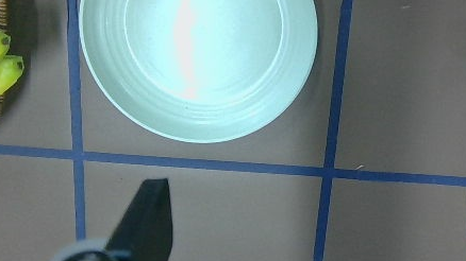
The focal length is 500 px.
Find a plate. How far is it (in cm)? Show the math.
Location: (198, 25)
Opposite edges: (80, 25), (316, 25)
Apparent size = 316 - 80 = 236 px
Physical size ≈ 19.6 cm
Depth = focal length · physical size / apparent size = 500 · 19.6 / 236 = 41.5 cm
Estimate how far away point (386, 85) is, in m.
0.450
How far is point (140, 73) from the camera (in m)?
0.437
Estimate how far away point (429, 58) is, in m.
0.443
